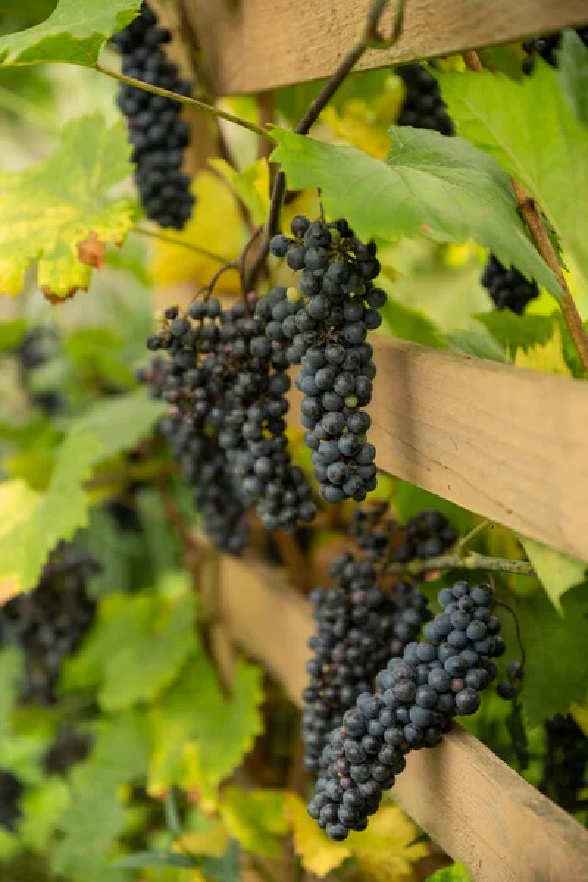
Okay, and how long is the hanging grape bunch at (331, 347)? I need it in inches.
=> around 5.9 in
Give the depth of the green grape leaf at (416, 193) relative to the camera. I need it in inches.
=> around 26.0 in
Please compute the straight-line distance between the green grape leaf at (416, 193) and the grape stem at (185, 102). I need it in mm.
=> around 163 mm
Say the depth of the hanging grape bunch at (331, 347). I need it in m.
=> around 0.694 m
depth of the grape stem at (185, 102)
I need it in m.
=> around 0.738 m
